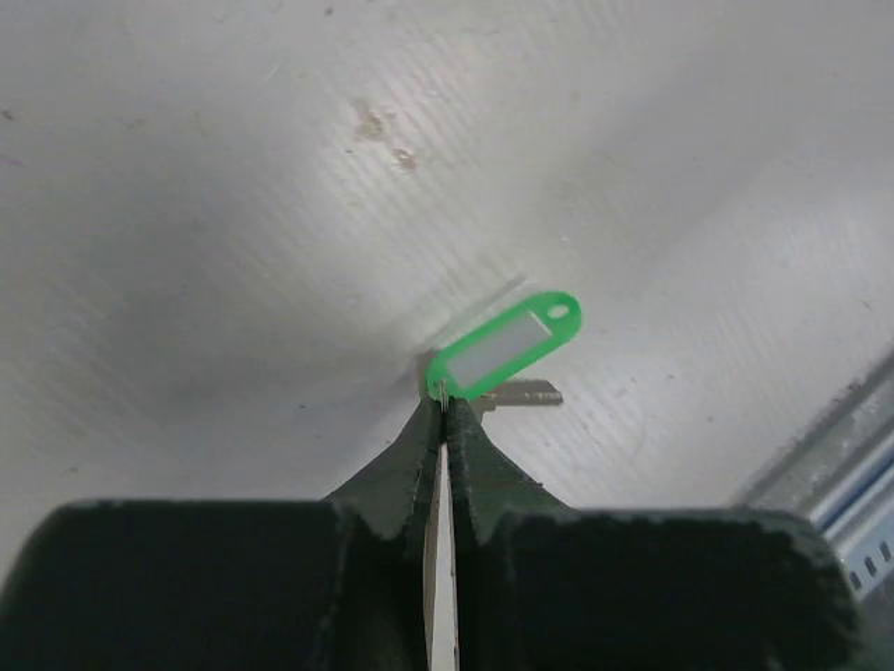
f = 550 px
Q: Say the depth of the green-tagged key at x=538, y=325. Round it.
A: Around 7 in
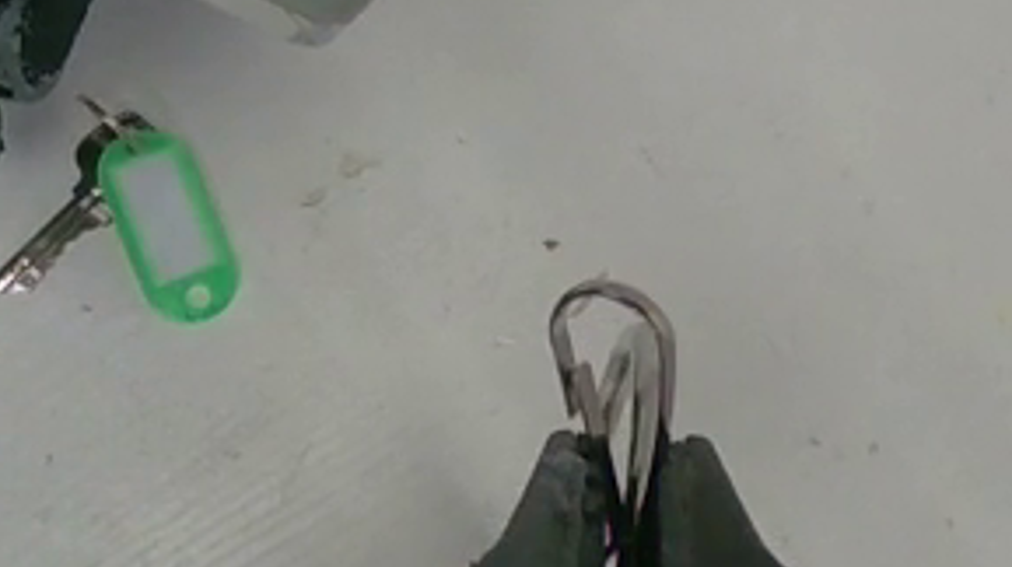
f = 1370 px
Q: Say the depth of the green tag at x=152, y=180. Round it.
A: Around 13 in
